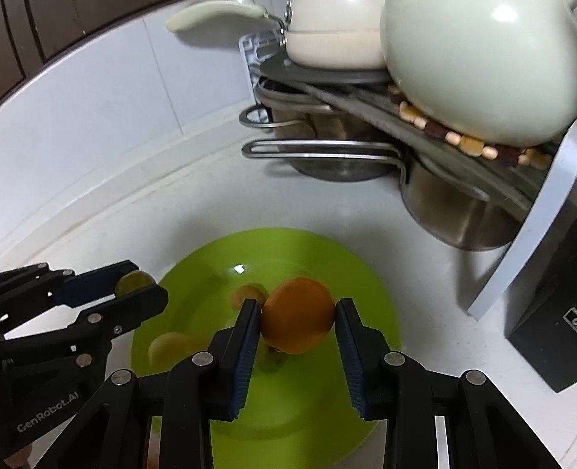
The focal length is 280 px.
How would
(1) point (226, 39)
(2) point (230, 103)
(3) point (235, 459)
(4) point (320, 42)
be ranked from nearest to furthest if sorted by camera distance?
1. (3) point (235, 459)
2. (4) point (320, 42)
3. (1) point (226, 39)
4. (2) point (230, 103)

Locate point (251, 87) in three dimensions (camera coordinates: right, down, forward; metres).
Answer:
(-0.056, -0.213, 0.364)

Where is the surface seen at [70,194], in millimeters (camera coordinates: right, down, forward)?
(-349, -61, 342)

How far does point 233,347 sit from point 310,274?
15.9 cm

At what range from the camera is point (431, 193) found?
226mm

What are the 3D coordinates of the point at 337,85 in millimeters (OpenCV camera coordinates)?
(44, -135, 226)

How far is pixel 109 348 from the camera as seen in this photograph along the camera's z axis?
96 mm

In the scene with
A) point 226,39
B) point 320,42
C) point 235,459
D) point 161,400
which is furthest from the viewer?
point 226,39

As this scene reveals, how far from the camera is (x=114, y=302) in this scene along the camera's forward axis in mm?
114

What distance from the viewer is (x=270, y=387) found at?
0.184 metres

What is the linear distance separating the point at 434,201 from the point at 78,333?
0.890ft

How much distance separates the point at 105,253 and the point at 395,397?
1.220 ft

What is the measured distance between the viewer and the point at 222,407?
64 mm

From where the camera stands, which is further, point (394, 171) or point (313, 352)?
point (394, 171)

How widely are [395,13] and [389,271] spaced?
0.677ft

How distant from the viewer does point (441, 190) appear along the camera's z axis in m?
0.213

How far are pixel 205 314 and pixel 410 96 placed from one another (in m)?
0.237

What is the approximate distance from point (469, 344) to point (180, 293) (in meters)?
0.255

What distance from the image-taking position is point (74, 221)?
36.1 cm

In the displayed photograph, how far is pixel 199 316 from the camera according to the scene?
23.2 cm

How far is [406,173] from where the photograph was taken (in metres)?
0.253

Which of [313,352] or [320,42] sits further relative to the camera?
[320,42]

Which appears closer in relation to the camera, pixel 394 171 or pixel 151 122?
pixel 394 171
